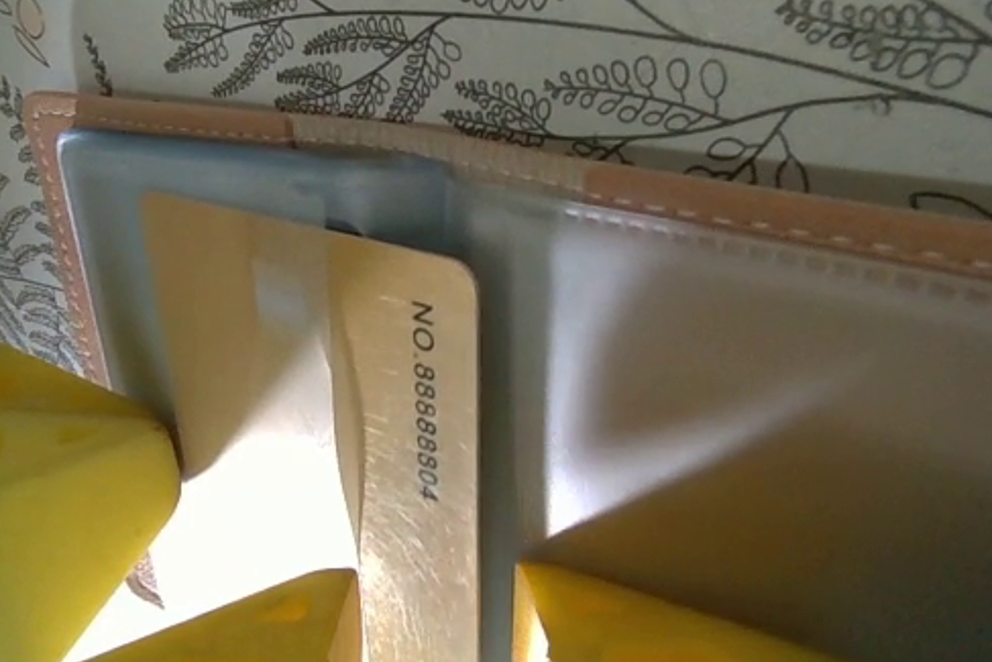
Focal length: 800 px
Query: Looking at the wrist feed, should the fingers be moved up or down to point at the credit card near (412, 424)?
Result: up
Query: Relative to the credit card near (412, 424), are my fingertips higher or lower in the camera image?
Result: lower
